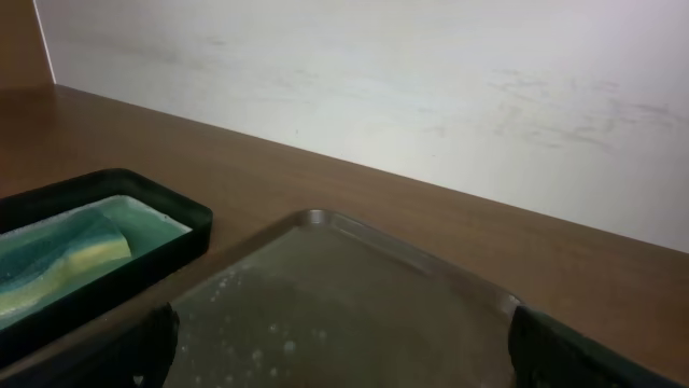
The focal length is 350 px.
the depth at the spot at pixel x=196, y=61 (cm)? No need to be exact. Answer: 72
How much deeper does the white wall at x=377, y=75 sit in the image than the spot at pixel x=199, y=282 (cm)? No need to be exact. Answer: 26
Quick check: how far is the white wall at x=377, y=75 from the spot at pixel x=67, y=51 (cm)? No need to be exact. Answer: 79
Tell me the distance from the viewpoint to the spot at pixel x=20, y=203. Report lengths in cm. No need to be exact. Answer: 37
